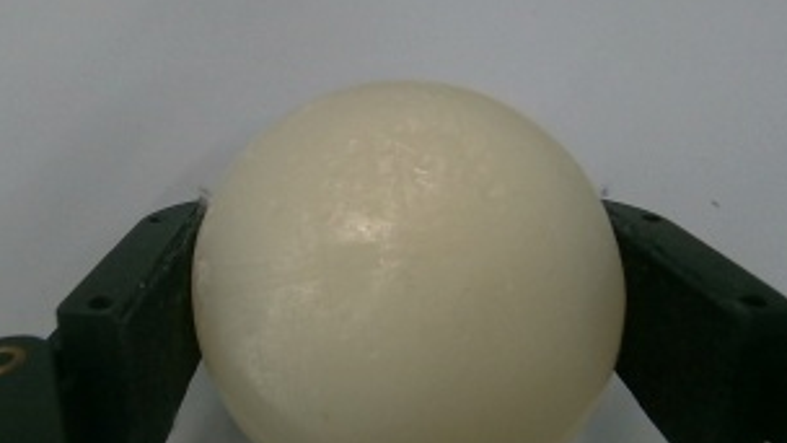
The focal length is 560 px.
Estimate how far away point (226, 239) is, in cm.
8.0
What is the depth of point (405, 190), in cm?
7.5
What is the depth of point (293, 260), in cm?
7.5
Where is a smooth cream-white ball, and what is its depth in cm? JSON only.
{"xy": [410, 288], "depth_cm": 7.1}
